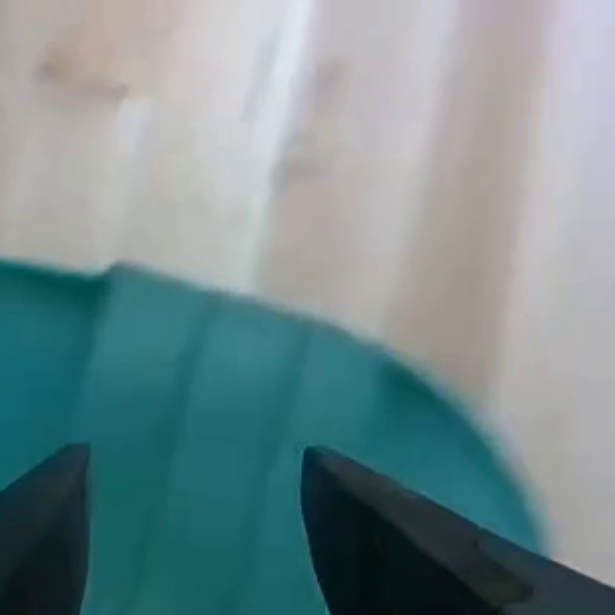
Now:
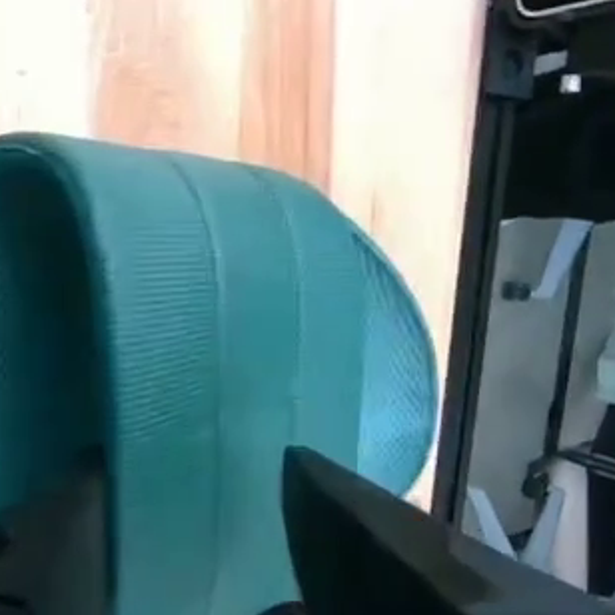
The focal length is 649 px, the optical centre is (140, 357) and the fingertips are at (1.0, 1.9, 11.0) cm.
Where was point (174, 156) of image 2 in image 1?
[224, 299]
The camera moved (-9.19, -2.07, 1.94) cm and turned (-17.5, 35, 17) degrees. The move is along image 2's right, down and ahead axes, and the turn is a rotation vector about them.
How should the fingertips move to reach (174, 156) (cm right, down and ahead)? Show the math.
In image 1: (224, 299)
Lens distortion: small
Corrected for the turn = (224, 299) rotated by (17.5, -35, -17) degrees = (-272, 101)
Shift in x = -272 - 174 = -446 px
Pixels from centre = -272 - 140 = -412 px
Depth = (focal length * move right - pixels from centre * move ahead) / shift = (649 * (-9.19) - (-412) * 1.94) / (-446) = (-5964.31 - (-799.28)) / (-446) = -5165.03 / (-446) = 11.6 cm
Right of the camera = (x - centre x) * depth / focal length = (174 - 140) * 11.6 / 649 = 0.6 cm
Down from the camera = (y - centre y) * depth / focal length = (156 - 357) * 11.6 / 649 = -3.6 cm
From the fingertips = (right, down, depth) - fingertips = (0.6, -3.6, 11.6) - (1.0, 1.9, 11.0) = (-0.4, -5.5, 0.6) cm
Between the fingers? no
